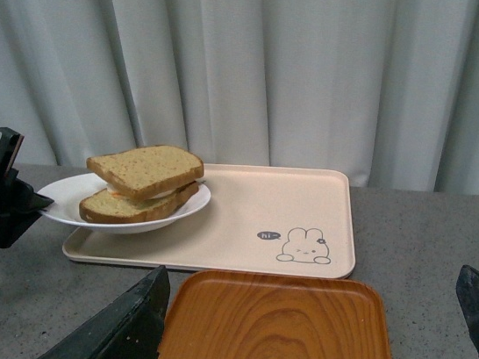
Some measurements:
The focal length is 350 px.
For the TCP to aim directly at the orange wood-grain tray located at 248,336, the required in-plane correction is 4 centimeters left and 23 centimeters down.
